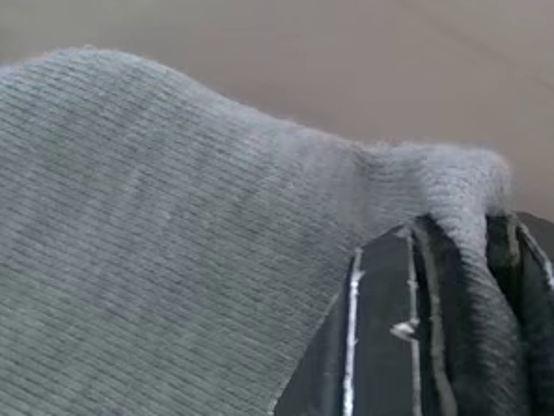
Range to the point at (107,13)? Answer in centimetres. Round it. 14 centimetres, roughly.
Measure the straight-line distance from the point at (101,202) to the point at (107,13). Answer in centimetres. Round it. Just about 5 centimetres.
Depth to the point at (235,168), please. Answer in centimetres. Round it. The point at (235,168) sits about 11 centimetres away.
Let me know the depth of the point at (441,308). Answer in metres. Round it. It's about 0.07 metres away.
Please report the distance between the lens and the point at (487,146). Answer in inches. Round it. Estimated at 4 inches.
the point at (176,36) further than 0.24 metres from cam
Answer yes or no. No.
